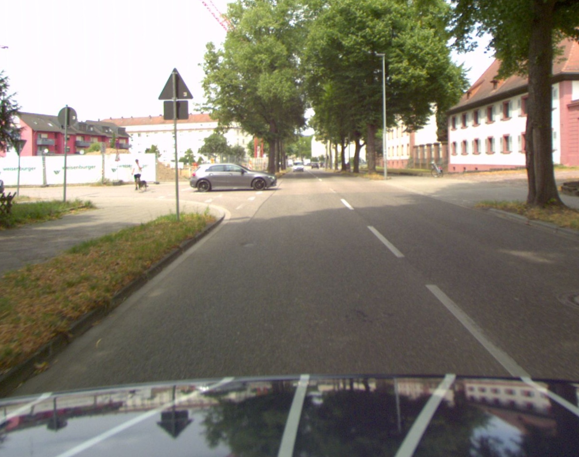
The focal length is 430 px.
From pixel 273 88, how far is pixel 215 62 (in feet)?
25.1

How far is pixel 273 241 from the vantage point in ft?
29.1

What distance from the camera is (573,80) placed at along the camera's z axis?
89.3ft

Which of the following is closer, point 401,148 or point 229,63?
point 229,63

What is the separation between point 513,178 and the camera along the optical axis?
2046 centimetres

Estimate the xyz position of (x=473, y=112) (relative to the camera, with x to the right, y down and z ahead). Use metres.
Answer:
(19.45, -12.11, 43.15)

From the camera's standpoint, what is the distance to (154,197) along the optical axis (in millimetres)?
20236

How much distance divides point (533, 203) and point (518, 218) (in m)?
0.64

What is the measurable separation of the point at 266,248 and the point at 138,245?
233 cm

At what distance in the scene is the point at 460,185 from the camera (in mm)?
18989

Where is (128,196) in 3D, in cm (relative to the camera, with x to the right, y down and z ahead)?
(-767, -162, 2099)

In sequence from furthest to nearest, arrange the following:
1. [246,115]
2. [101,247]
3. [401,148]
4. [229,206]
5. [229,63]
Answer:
[401,148] > [246,115] > [229,63] > [229,206] > [101,247]

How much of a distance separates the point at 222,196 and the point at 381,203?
8900mm

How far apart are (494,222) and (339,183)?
13160 millimetres

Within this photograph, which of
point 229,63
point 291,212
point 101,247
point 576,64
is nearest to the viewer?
point 101,247

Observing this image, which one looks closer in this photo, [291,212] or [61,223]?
[61,223]

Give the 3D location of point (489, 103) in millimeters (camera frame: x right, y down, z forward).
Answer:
(19308, -11881, 39123)

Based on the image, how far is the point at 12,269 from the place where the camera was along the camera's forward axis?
22.1 ft

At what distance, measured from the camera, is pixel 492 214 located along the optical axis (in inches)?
416

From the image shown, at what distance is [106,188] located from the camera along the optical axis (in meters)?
25.9

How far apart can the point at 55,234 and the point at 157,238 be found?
251cm

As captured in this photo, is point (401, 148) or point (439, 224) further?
point (401, 148)

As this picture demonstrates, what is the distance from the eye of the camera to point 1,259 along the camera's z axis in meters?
7.31
